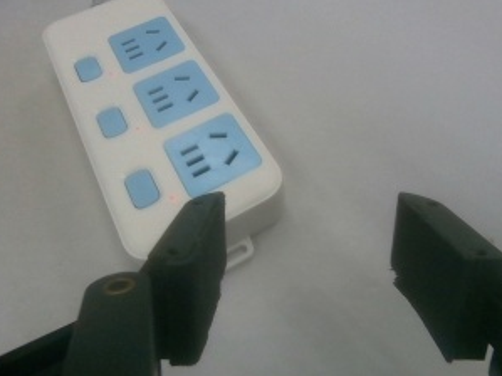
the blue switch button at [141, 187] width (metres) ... 0.011
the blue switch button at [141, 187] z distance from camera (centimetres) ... 15.3
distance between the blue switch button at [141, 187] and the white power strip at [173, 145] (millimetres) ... 23
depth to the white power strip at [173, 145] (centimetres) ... 16.2
